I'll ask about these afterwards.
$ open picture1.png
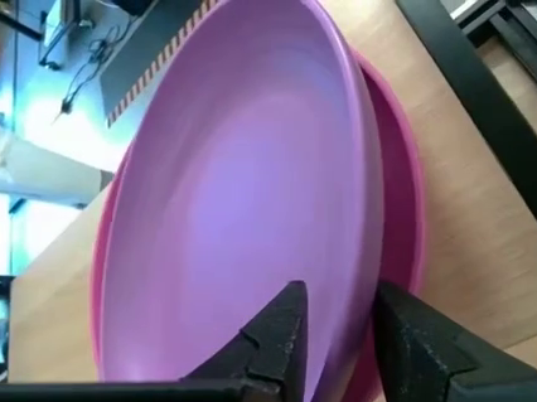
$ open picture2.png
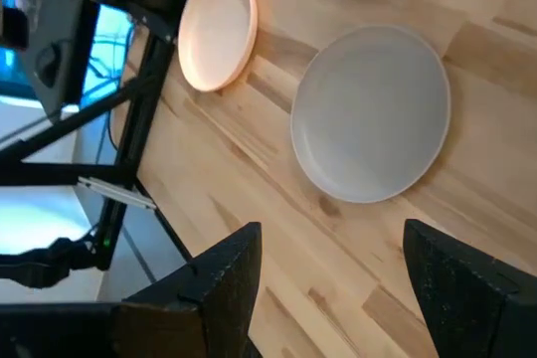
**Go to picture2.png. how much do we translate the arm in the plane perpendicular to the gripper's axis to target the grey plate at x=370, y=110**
Right by 2.5 inches, then up by 0.1 inches.

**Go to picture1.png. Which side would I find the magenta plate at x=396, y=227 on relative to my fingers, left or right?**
Right.

